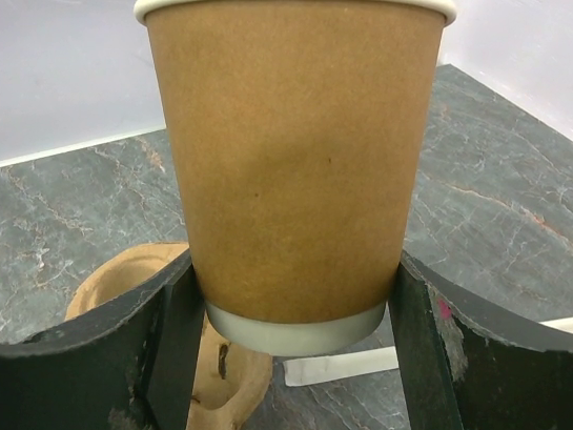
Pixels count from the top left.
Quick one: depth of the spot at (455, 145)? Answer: 15.2 in.
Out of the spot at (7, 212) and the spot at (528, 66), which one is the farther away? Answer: The spot at (528, 66).
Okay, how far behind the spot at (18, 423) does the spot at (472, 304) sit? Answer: 1.5 in.
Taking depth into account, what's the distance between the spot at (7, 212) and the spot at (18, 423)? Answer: 13.5 in.
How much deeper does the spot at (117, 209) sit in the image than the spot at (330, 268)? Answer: 9.2 in.
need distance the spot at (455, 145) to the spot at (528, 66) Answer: 5.6 in.
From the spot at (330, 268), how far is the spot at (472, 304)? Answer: 1.4 in.
